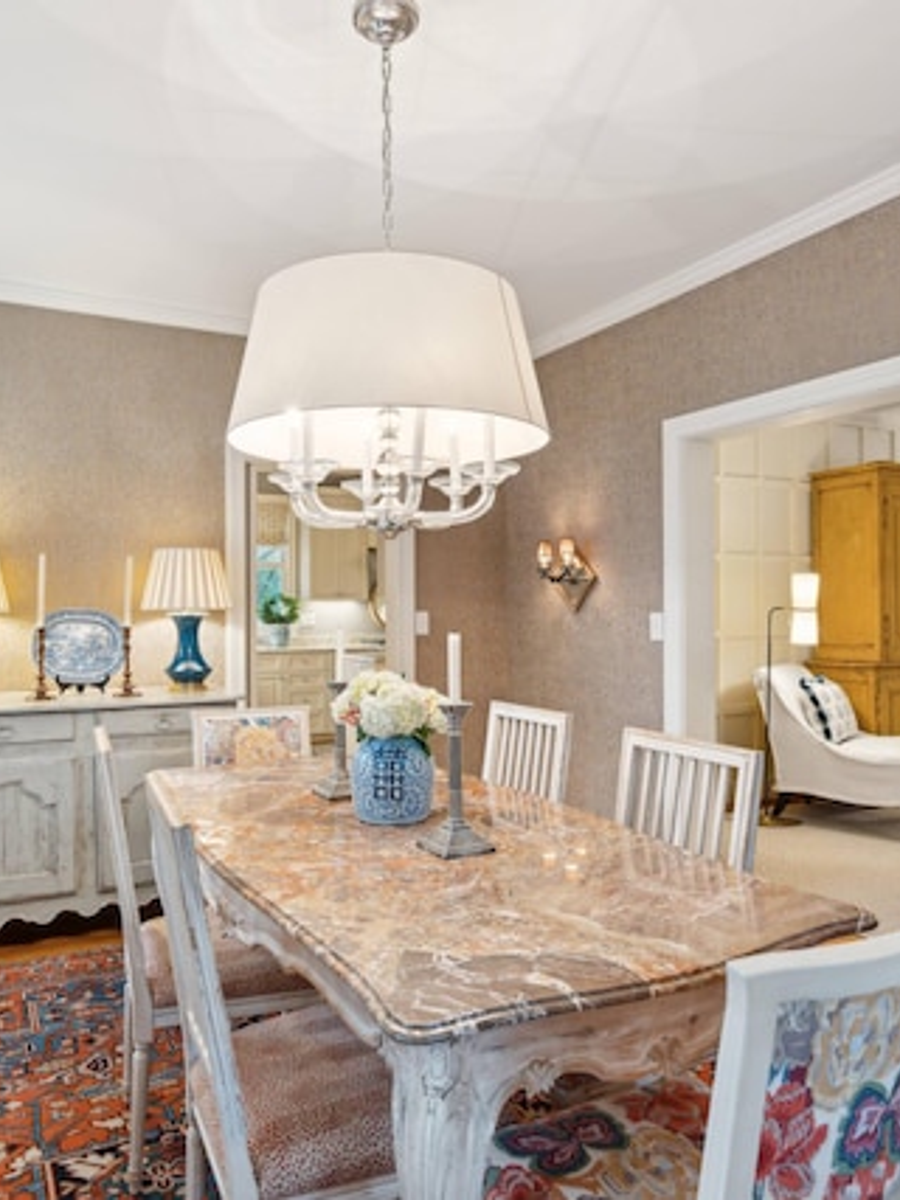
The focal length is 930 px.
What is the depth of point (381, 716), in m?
2.07
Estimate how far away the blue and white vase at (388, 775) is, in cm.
211.3
